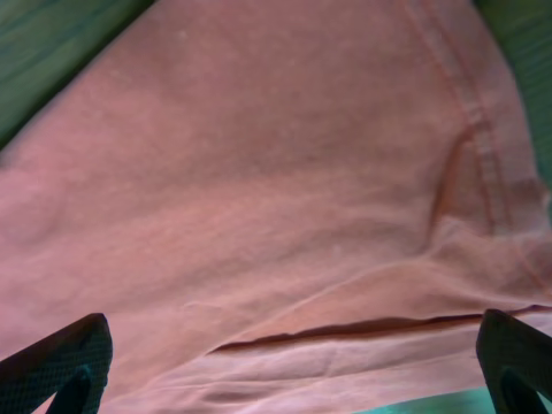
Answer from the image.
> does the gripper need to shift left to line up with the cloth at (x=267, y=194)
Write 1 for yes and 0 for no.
1
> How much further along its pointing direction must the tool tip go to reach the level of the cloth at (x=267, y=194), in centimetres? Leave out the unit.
7.8
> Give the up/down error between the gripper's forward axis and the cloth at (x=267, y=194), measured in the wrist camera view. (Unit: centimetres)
up by 0.8
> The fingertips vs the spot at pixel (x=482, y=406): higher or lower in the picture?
higher
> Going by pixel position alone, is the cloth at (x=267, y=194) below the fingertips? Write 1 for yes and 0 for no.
0
